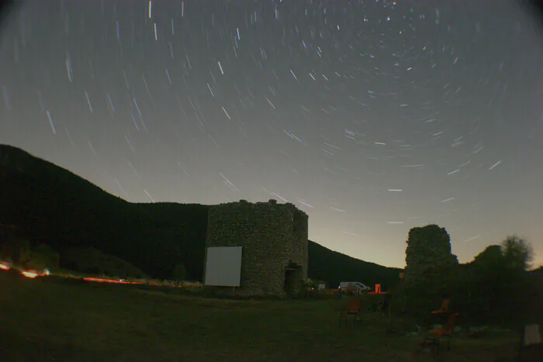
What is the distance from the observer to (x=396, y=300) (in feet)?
40.8

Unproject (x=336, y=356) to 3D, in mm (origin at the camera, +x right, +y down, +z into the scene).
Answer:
(1111, 3021, 6664)

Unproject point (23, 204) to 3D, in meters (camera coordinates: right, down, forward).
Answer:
(-25.13, 2.36, 39.38)

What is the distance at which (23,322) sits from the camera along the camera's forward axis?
6.55 m

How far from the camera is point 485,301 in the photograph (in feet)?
32.3

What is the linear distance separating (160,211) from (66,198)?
15214mm

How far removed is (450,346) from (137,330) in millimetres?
6119

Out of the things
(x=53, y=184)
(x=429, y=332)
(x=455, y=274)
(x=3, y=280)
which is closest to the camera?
(x=429, y=332)

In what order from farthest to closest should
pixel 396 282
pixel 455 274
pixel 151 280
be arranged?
1. pixel 151 280
2. pixel 396 282
3. pixel 455 274

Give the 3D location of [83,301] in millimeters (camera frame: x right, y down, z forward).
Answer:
(-4624, 2956, 9547)

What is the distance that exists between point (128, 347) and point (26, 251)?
79.2ft

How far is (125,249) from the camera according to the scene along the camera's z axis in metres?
45.0

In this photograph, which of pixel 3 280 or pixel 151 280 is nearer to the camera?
pixel 3 280

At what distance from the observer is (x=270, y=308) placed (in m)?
13.5

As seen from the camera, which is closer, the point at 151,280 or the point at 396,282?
the point at 396,282

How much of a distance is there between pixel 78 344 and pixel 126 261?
39144mm

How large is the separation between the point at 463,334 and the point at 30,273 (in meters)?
11.5

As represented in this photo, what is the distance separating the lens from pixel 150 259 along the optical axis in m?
45.0

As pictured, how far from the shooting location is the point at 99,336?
23.2 feet

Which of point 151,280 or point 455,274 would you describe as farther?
point 151,280

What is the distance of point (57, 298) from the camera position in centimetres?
902

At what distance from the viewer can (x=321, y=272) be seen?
53031 mm

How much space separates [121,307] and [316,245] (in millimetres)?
54687
